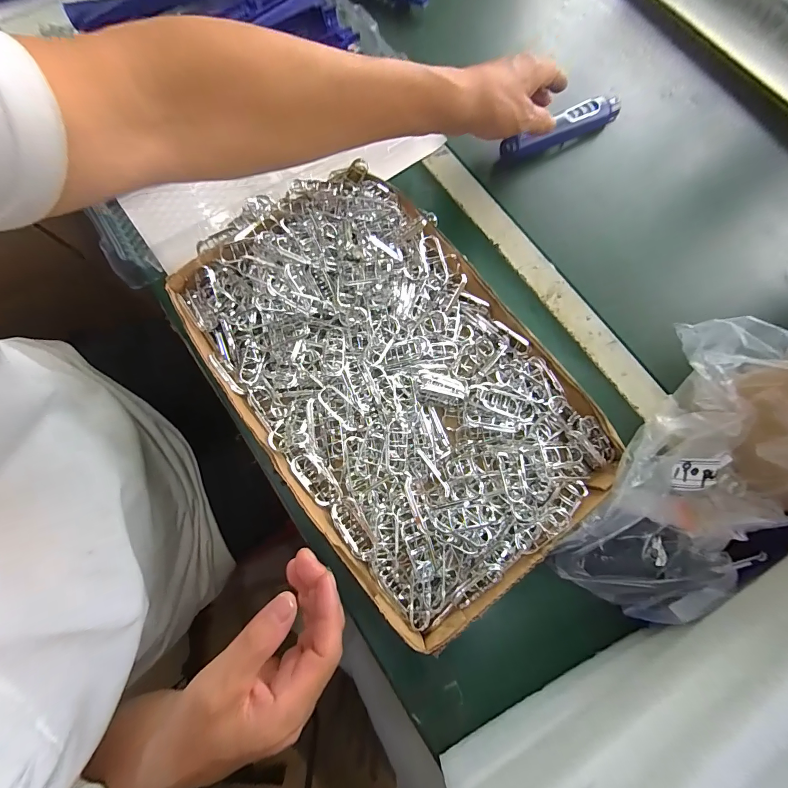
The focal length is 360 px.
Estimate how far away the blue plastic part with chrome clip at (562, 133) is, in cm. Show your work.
Endpoints: (502, 159), (619, 101)
Actual span ≈ 16.4 cm
Span in pixels = √((619 − 502)² + (159 − 101)²) = 131 px
Depth = focal length × actual span ÷ span in pixels = 360 × 16.4 ÷ 131 = 45.1 cm
